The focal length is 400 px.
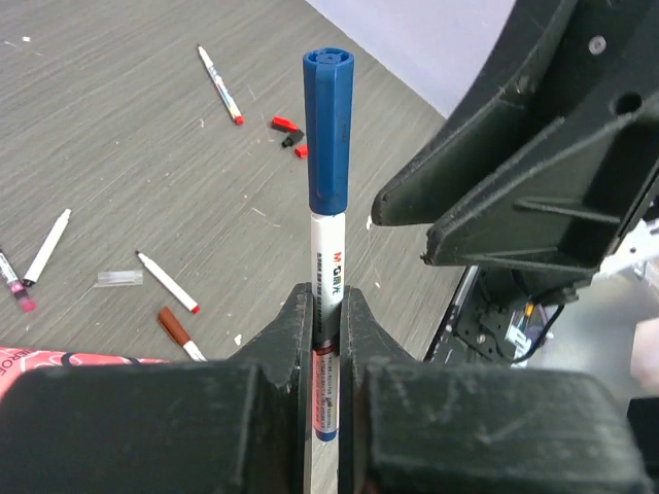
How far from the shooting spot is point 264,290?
0.447 meters

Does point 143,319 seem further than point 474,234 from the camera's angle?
Yes

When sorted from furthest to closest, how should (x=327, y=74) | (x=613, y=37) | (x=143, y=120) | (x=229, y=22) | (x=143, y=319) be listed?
(x=229, y=22) → (x=143, y=120) → (x=143, y=319) → (x=613, y=37) → (x=327, y=74)

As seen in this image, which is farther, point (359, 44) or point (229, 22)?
point (359, 44)

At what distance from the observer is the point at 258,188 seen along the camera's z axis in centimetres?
49.6

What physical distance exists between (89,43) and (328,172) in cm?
53.3

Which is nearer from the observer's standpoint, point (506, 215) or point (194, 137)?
point (506, 215)

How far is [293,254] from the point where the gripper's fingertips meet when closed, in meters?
0.332

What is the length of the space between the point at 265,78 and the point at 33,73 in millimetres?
274

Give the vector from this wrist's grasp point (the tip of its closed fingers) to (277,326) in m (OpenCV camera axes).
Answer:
(-0.011, 0.003, -0.047)

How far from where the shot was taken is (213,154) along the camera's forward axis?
49.1cm

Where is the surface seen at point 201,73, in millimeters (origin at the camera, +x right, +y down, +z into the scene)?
(-171, -232, 532)

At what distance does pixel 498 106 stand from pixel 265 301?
33.6 cm

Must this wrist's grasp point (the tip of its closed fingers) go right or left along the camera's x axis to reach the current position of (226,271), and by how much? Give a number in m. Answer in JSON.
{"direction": "left", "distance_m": 0.111}

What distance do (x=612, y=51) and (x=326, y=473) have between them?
0.402m

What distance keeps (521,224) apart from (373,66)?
1.999ft

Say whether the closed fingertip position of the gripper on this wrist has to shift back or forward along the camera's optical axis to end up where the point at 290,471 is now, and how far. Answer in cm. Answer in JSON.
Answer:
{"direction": "back", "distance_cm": 8.2}

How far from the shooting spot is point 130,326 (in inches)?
15.04

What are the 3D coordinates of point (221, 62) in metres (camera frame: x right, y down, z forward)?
(-0.149, -0.257, 0.554)

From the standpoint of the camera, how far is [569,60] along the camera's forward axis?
159 millimetres

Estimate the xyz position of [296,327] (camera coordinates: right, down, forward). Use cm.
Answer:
(-0.9, 2.0, 10.1)

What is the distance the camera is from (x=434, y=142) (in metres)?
0.158

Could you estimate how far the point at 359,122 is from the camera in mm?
609

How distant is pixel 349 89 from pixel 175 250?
373 mm

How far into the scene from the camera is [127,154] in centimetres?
44.9

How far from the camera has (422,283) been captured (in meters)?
0.534

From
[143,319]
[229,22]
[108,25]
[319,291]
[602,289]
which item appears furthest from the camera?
[602,289]
